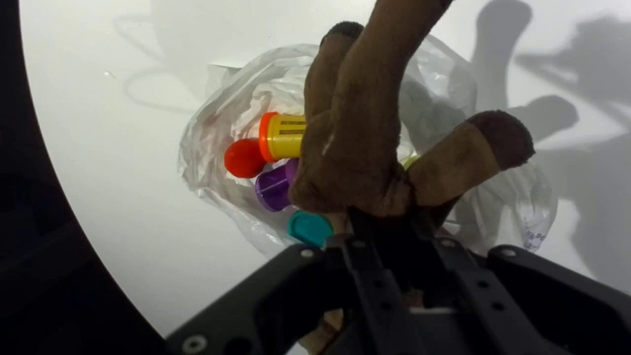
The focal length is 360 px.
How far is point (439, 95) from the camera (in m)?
0.28
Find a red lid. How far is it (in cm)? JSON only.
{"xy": [244, 161], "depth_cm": 37.6}
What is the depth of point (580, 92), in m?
0.28
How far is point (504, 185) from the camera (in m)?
0.29
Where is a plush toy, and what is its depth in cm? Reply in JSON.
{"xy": [351, 174], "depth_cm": 14.6}
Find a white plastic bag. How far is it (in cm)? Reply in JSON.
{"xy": [507, 208], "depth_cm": 28.9}
